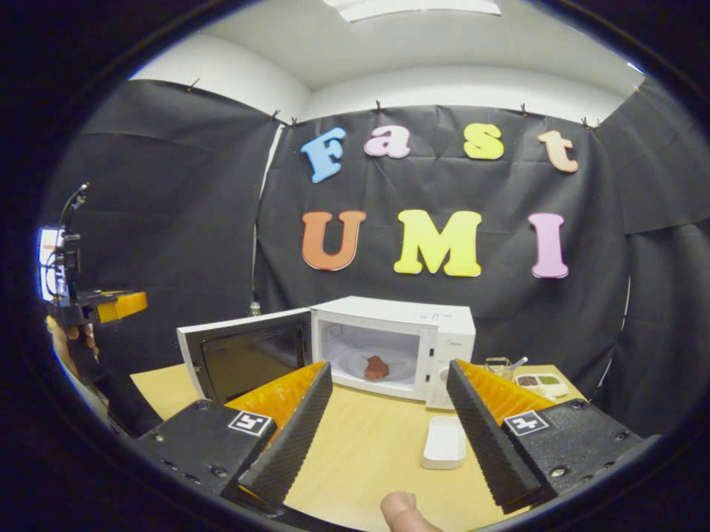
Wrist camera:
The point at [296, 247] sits 1.066 m from the camera.
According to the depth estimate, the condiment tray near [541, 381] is 0.460 m from the camera.
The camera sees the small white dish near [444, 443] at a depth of 0.291 m.
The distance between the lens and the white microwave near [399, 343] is 0.787 m.
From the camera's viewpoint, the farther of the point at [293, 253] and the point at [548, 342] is the point at [293, 253].
